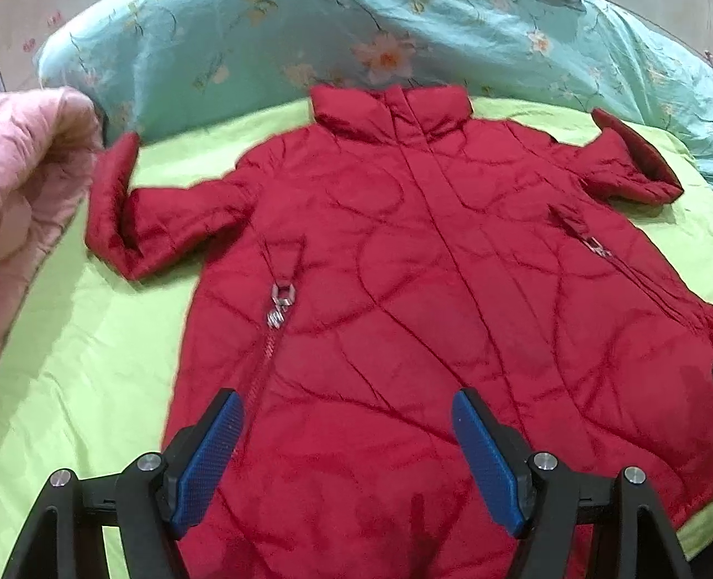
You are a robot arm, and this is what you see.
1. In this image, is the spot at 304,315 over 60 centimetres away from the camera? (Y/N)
N.
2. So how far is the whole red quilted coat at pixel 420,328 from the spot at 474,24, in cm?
56.1
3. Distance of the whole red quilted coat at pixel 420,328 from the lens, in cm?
23.9
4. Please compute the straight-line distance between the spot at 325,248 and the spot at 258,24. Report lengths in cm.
42.6
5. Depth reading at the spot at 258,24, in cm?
41.2
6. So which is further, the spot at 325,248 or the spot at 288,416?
spot at 325,248
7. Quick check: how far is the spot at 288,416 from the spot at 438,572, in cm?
13.4
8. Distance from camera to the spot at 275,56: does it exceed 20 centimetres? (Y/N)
Y.
